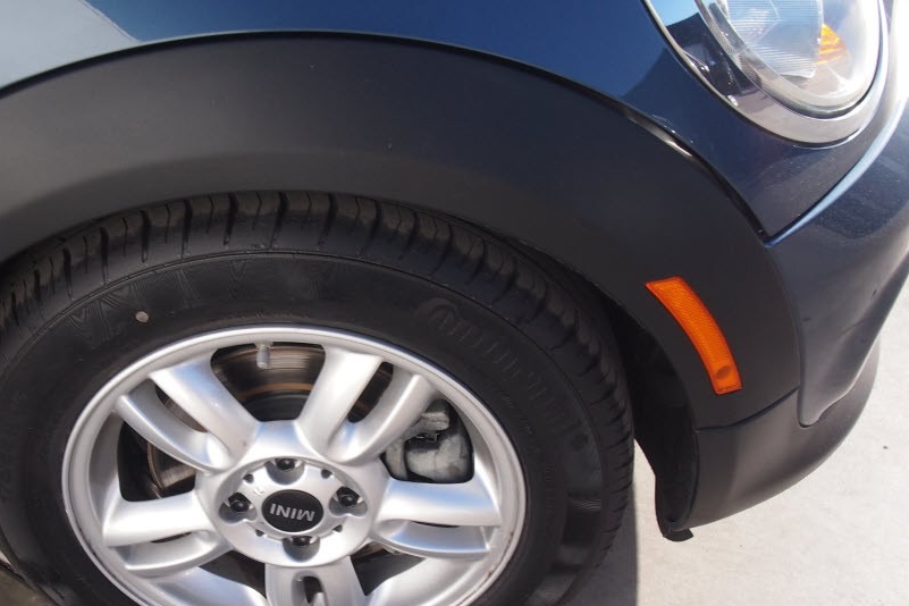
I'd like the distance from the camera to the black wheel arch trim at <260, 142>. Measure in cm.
Roughly 125.9 cm.
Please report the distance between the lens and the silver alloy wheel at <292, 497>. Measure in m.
Roughly 1.481 m.
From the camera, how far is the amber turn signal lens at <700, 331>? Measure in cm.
Roughly 134.8 cm.
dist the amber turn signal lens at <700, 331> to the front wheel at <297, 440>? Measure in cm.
Roughly 37.3 cm.
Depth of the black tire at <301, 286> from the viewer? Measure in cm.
Roughly 132.8 cm.
